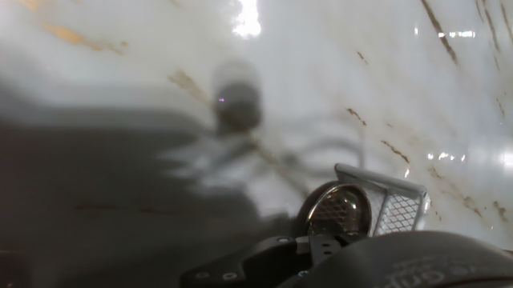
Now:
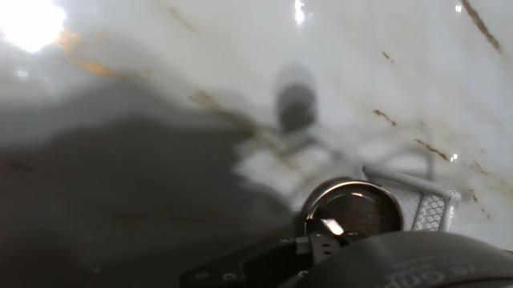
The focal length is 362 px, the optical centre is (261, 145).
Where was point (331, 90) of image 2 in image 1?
[310, 85]
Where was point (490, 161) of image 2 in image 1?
[444, 166]
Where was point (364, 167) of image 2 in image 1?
[336, 165]
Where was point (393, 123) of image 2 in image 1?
[364, 123]
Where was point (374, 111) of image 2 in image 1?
[347, 110]
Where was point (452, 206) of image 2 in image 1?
[426, 204]
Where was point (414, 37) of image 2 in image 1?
[385, 40]
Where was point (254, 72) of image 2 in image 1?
[237, 58]
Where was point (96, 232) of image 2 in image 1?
[55, 223]
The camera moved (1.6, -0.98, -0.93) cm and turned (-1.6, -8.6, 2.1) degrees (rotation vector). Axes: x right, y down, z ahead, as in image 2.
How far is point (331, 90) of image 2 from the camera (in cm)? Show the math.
In image 1: (310, 85)
Lens distortion: small
Without the rotation = (310, 85) rotated by (1.6, 8.6, -2.1) degrees = (365, 70)
Parallax in x = 365 - 331 = 34 px
Pixels from centre = 365 - 261 = 104 px
Depth = (focal length × move right - pixels from centre × move ahead) / parallax = (362 × 1.6 - 104 × (-0.93)) / 34 = (579.2 - (-96.72)) / 34 = 675.92 / 34 = 19.9 cm
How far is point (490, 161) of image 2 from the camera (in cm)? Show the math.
In image 1: (444, 166)
Lens distortion: small
Without the rotation = (444, 166) rotated by (1.6, 8.6, -2.1) degrees = (519, 149)
Parallax in x = 519 - 490 = 29 px
Pixels from centre = 519 - 261 = 258 px
Depth = (focal length × move right - pixels from centre × move ahead) / parallax = (362 × 1.6 - 258 × (-0.93)) / 29 = (579.2 - (-239.94)) / 29 = 819.14 / 29 = 28.2 cm
